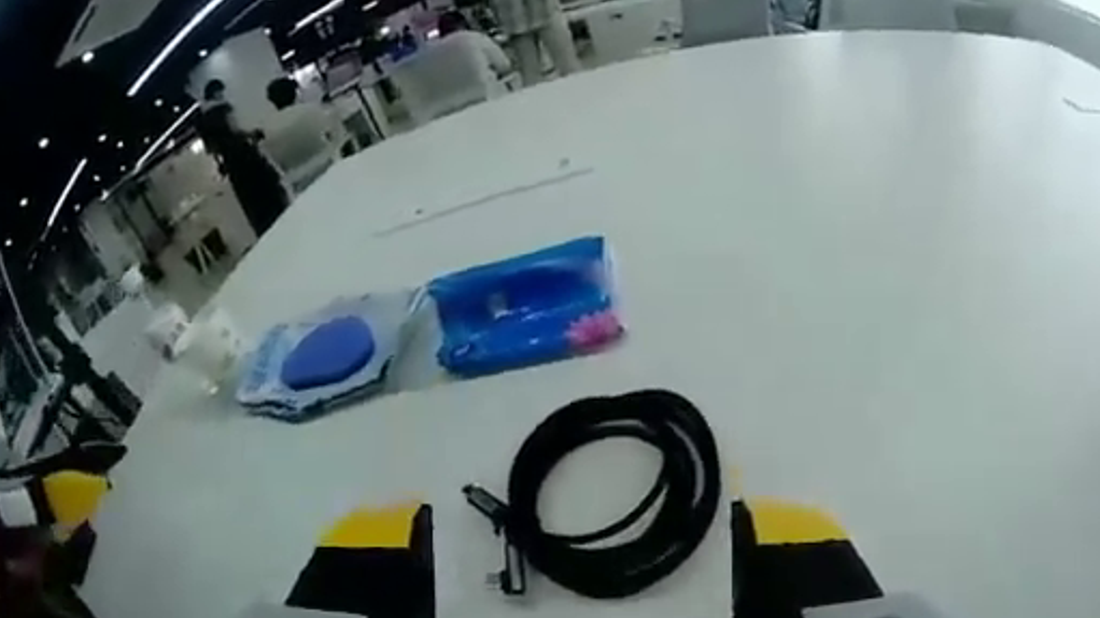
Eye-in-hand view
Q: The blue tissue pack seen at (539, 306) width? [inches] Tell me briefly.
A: Probably around 2.8 in.
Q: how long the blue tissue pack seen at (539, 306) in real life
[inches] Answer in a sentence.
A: It measures roughly 4.8 in.
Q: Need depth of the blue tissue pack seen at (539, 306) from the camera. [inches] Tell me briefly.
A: 12.1 in or so.
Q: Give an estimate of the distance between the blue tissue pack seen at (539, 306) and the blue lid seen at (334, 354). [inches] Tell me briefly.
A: Around 7.5 in, point to point.
